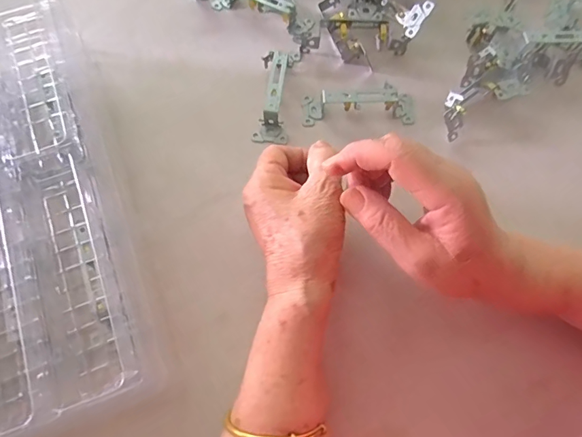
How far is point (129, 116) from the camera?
0.390 meters

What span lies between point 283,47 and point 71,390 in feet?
1.139

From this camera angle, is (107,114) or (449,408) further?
(107,114)

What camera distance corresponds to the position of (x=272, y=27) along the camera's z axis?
43.5 centimetres

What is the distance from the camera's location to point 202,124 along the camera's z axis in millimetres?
398

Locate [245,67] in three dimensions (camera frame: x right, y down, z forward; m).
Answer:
(-0.045, -0.147, 0.417)

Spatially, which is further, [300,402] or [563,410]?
[563,410]

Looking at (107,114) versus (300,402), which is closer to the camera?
(300,402)

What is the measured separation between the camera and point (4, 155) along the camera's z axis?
1.050ft

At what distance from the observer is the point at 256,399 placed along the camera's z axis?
0.259 meters

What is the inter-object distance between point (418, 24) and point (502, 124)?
12.4cm

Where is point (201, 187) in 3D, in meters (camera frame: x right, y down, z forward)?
(-0.080, -0.028, 0.379)

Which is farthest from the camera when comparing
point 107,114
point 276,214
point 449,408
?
point 107,114

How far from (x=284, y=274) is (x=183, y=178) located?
155mm

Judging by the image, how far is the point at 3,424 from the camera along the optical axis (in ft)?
0.860

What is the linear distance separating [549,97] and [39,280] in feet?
1.536

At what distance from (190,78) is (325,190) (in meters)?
0.208

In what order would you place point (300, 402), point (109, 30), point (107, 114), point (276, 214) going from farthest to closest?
point (109, 30) → point (107, 114) → point (276, 214) → point (300, 402)

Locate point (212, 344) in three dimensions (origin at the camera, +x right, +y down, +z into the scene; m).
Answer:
(-0.061, 0.098, 0.330)

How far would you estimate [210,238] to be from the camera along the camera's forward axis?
361 mm

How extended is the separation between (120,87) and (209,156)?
0.353 ft

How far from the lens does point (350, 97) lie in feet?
1.266

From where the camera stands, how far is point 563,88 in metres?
0.418
